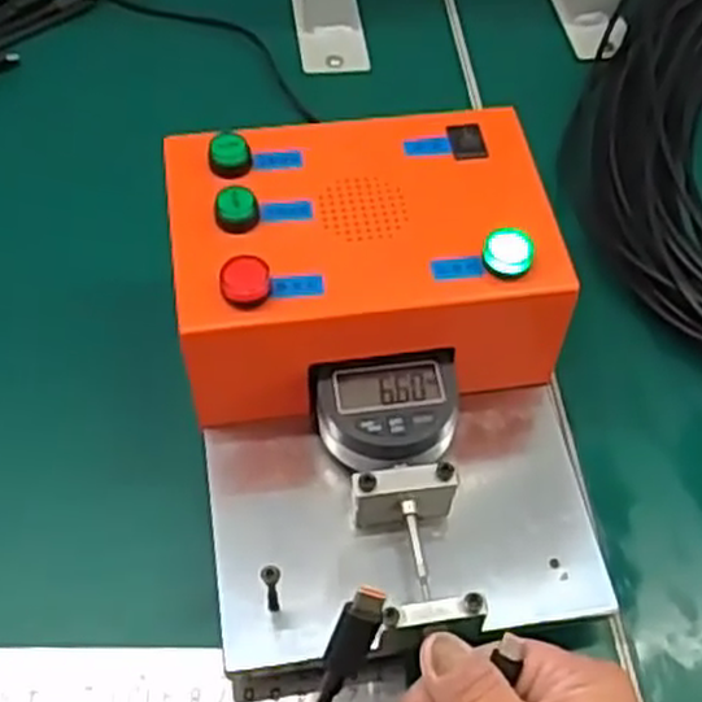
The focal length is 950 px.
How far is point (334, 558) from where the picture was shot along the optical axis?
364 millimetres

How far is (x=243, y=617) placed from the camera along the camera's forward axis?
0.350m

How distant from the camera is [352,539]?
37.0 cm

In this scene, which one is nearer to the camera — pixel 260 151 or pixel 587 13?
pixel 260 151

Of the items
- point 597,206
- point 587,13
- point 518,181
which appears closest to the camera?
point 518,181

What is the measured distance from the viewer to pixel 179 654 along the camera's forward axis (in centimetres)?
36.7

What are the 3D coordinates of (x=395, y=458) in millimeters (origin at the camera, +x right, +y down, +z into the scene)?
(18, 43, 375)

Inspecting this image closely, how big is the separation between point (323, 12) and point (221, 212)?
266 millimetres

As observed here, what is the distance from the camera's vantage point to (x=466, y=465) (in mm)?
390

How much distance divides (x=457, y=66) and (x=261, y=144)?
224 millimetres

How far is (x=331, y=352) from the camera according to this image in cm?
37.5

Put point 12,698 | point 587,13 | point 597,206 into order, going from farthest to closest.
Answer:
point 587,13
point 597,206
point 12,698

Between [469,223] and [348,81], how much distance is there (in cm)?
22.5

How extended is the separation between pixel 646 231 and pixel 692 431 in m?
0.104

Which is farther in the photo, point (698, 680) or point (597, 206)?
point (597, 206)

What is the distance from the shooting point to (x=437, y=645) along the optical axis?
315 mm

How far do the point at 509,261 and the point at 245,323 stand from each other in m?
0.102

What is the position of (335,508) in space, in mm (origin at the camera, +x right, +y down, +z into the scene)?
(-6, 63, 377)

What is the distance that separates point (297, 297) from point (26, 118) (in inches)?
10.36

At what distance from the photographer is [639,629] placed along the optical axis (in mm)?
374

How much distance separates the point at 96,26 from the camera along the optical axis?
591 mm

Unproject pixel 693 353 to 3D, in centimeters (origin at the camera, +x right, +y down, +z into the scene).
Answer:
(16.3, 0.1, 44.8)

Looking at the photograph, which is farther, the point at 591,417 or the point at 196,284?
the point at 591,417
